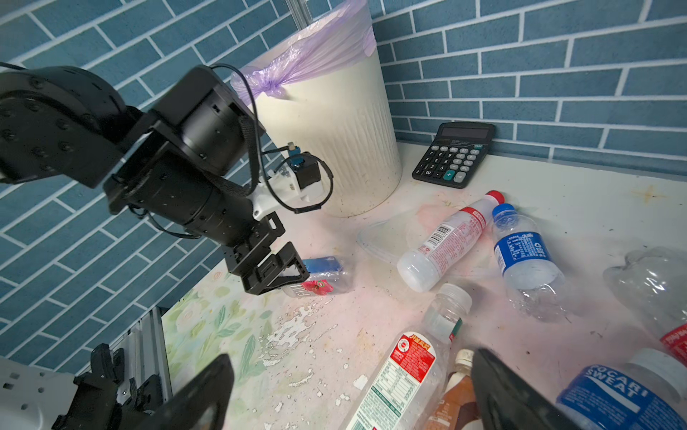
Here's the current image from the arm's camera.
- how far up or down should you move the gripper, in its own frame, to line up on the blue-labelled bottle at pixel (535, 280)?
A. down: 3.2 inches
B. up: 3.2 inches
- A.
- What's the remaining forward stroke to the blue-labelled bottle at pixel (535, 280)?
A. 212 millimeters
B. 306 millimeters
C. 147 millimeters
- C.
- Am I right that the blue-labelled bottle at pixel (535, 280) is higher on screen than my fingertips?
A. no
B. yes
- B.
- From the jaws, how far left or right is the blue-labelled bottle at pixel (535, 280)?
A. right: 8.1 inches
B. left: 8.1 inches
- A.
